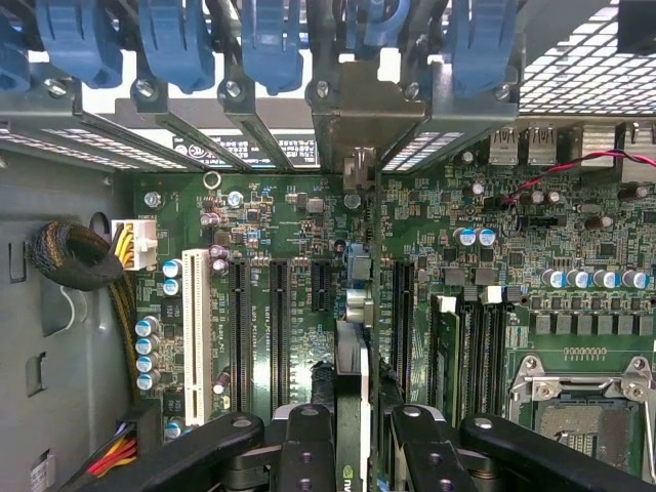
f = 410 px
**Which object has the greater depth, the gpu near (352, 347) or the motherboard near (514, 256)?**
motherboard

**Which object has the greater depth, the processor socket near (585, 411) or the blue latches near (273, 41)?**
processor socket

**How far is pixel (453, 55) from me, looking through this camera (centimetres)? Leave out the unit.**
8.2

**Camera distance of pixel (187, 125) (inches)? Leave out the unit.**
4.3

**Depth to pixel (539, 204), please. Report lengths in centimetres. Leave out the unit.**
19.7

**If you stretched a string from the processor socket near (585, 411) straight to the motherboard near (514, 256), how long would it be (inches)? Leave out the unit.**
3.5

